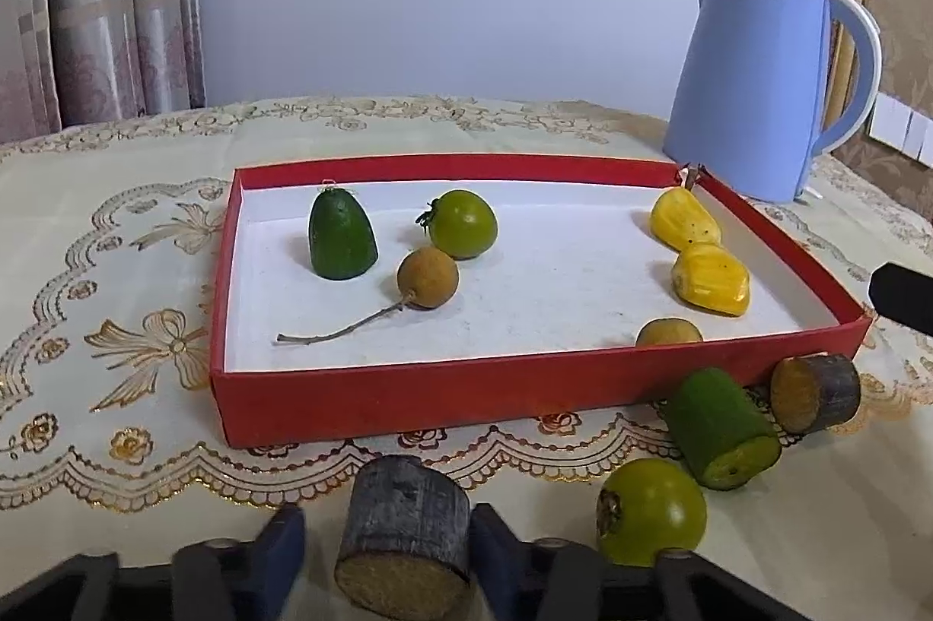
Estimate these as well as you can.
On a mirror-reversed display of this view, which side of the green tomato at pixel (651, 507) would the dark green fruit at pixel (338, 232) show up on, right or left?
Right.
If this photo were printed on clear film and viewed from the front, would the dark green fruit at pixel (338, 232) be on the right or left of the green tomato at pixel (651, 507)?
Left.
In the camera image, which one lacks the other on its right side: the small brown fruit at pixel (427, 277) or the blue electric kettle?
The blue electric kettle.
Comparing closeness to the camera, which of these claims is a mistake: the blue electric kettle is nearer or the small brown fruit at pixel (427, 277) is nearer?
The blue electric kettle is nearer.
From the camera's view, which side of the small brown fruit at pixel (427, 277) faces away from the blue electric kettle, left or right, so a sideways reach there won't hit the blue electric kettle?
Left.
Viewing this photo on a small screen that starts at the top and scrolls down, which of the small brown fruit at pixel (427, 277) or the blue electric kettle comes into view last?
The small brown fruit.
